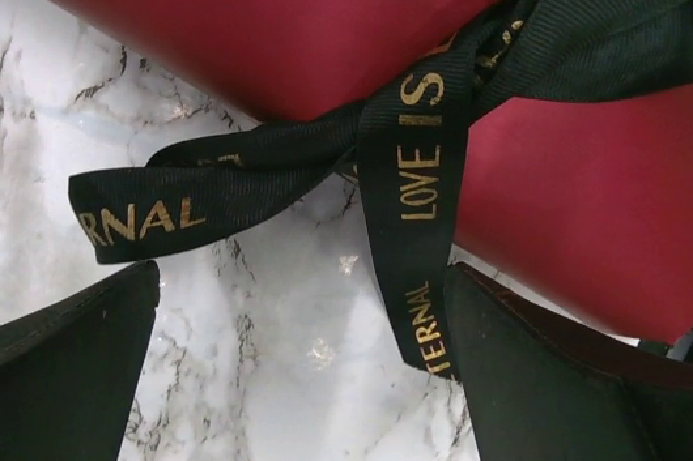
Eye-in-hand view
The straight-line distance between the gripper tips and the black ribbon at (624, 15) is 10 centimetres.
